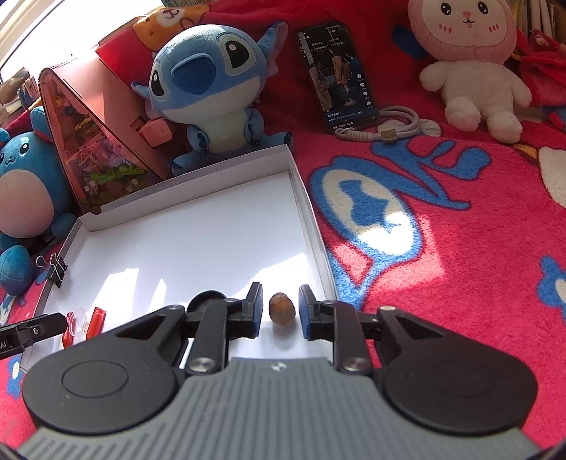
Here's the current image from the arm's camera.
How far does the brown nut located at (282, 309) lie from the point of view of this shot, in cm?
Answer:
16.3 cm
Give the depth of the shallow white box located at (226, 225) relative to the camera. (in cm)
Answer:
24.8 cm
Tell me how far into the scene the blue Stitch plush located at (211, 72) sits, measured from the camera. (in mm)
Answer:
234 mm
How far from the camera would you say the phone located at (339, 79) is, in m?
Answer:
0.314 m
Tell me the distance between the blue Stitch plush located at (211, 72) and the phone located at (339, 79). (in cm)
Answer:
17.7 cm
